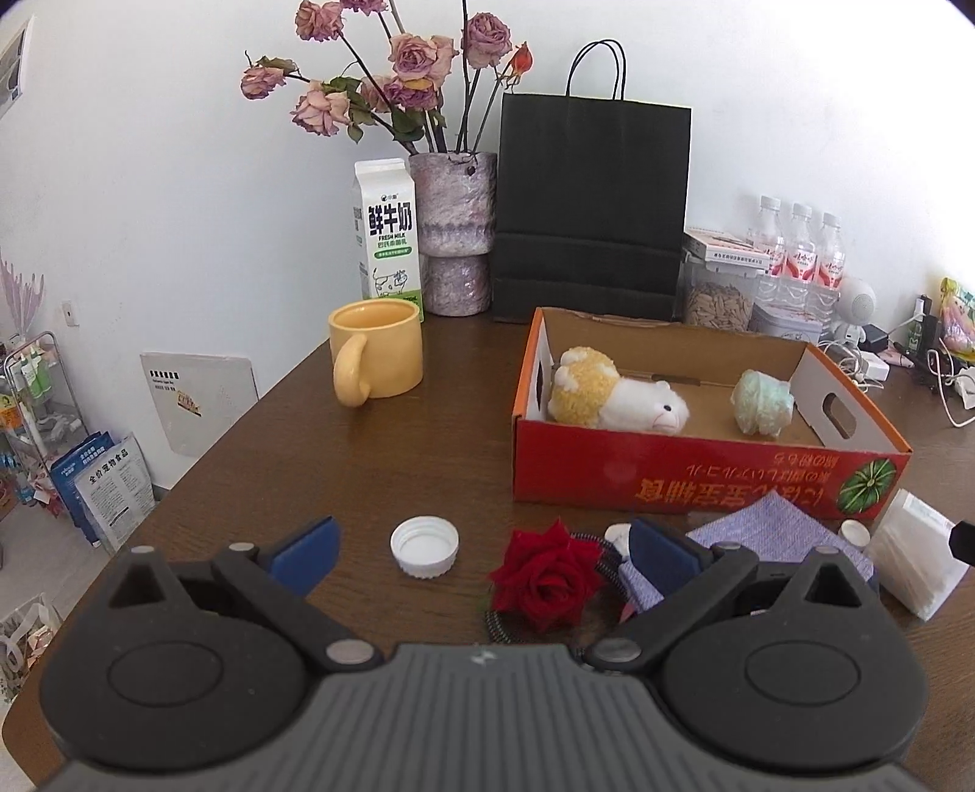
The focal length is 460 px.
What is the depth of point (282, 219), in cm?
73.6
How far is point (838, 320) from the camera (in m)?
0.597
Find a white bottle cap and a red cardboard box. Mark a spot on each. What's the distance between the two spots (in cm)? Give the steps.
White bottle cap: pixel (425, 546), depth ≈ 26.4 cm
Red cardboard box: pixel (701, 476), depth ≈ 27.9 cm
Offset in the image plane ≈ 18.5 cm
Depth offset = 27.9 - 26.4 = 1.5 cm
Straight-line distance = √(offset in the image plane² + depth offset²) = √(18.5² + 1.5²) = 18.6 cm
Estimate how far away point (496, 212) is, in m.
0.576
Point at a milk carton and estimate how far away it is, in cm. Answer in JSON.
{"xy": [389, 232], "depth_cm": 55.4}
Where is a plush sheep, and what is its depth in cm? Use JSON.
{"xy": [616, 396], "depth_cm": 36.0}
